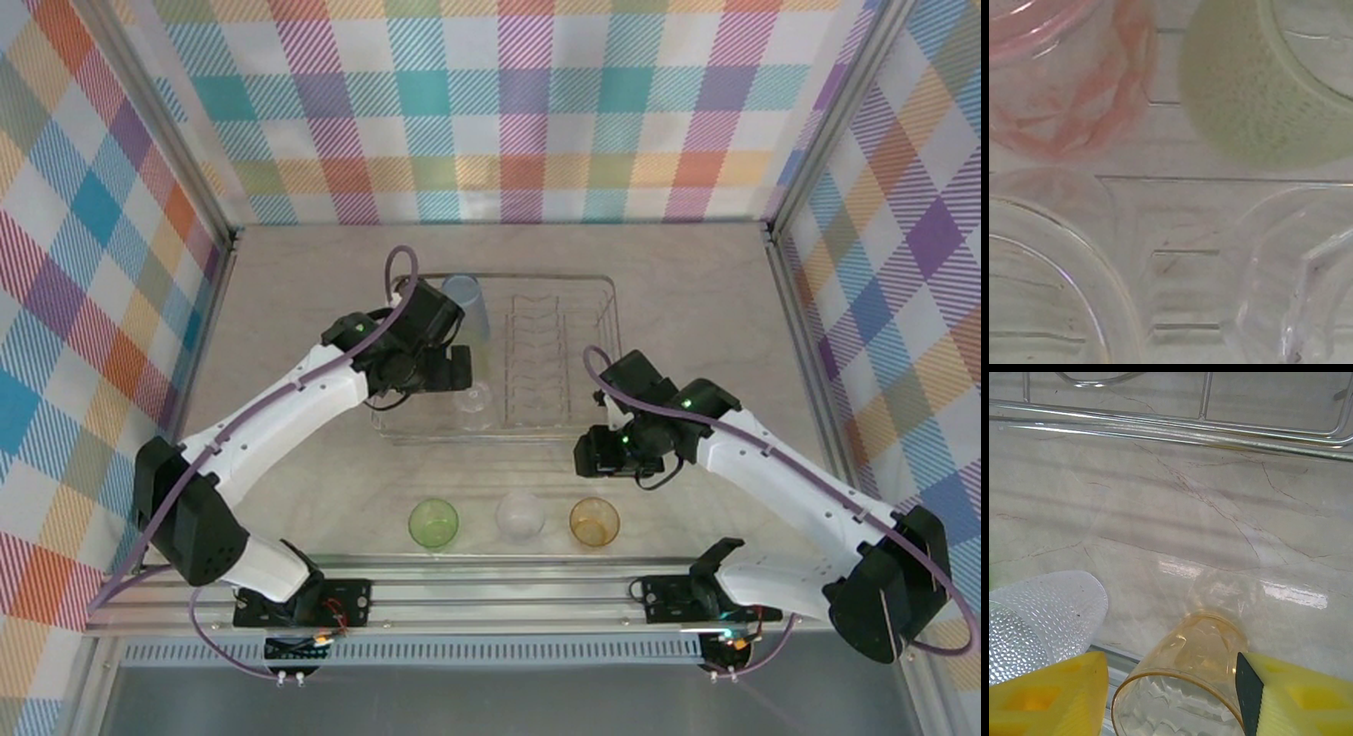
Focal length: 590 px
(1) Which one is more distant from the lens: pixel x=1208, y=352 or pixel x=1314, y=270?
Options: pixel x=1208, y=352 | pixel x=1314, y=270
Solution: pixel x=1208, y=352
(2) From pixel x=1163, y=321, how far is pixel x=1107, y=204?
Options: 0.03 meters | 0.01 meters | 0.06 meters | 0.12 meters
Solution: 0.06 meters
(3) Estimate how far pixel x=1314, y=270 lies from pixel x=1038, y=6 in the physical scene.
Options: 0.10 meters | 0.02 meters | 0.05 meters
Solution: 0.10 meters
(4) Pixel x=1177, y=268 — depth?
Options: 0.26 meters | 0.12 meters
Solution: 0.26 meters
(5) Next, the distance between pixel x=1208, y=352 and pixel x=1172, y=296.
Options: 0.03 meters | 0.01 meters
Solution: 0.03 meters
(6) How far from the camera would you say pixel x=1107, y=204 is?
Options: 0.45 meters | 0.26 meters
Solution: 0.26 meters
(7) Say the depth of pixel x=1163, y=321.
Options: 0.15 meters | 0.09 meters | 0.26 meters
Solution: 0.26 meters
